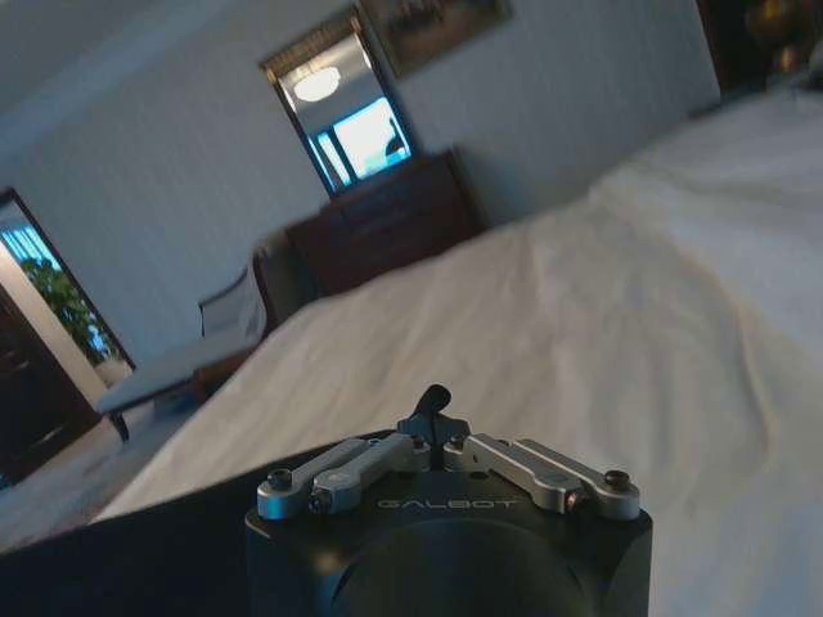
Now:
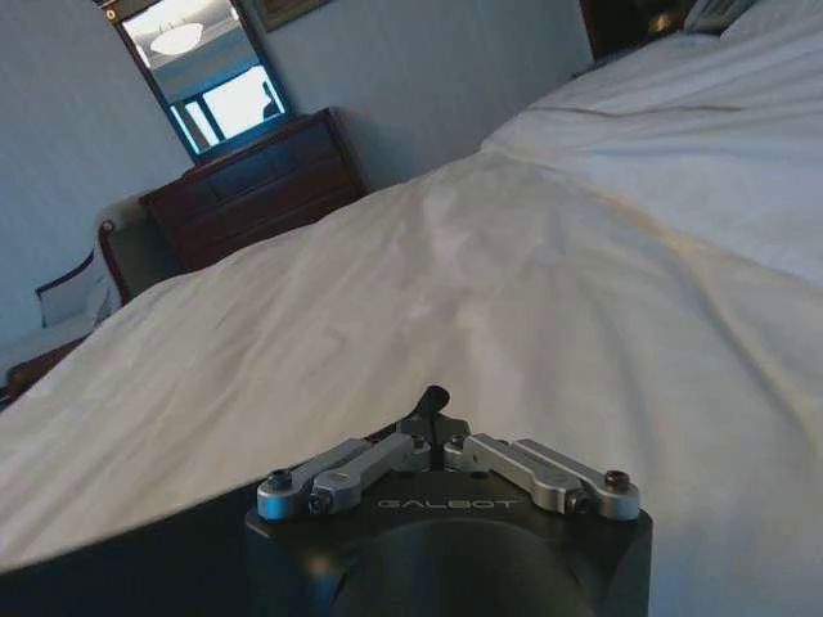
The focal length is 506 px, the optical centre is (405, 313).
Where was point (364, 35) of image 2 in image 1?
[486, 79]
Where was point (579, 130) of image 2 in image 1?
[669, 196]
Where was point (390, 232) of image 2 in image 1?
[503, 275]
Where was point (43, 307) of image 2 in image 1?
[203, 320]
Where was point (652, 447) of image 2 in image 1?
[668, 447]
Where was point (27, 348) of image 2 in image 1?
[191, 353]
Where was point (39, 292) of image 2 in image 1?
[201, 306]
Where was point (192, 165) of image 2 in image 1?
[328, 201]
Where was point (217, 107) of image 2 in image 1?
[353, 148]
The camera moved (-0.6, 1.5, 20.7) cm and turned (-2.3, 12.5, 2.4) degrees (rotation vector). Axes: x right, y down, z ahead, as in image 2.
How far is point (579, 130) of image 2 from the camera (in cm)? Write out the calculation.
Same point in image 1: (669, 196)
Lens distortion: small
With the camera's turn undone = (669, 196) rotated by (2.3, -12.5, -2.4) degrees = (538, 177)
Disparity in y = 177 - 130 = 47 px
Pixels from centre = 177 - 313 = -136 px
Depth = (focal length * move down - pixels from centre * move ahead) / disparity = (506 * 1.5 - (-136) * 20.7) / 47 = (759 - (-2815.2)) / 47 = 3574.2 / 47 = 76.0 cm
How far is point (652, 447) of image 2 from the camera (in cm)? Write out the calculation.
Same point in image 1: (668, 447)
Lens distortion: small
With the camera's turn undone = (668, 447) rotated by (2.3, -12.5, -2.4) degrees = (543, 407)
Disparity in x = 543 - 652 = -109 px
Pixels from centre = 543 - 405 = 138 px
Depth = (focal length * move right - pixels from centre * move ahead) / disparity = (506 * (-0.6) - 138 * 20.7) / (-109) = (-303.6 - 2856.6) / (-109) = -3160.2 / (-109) = 29.0 cm
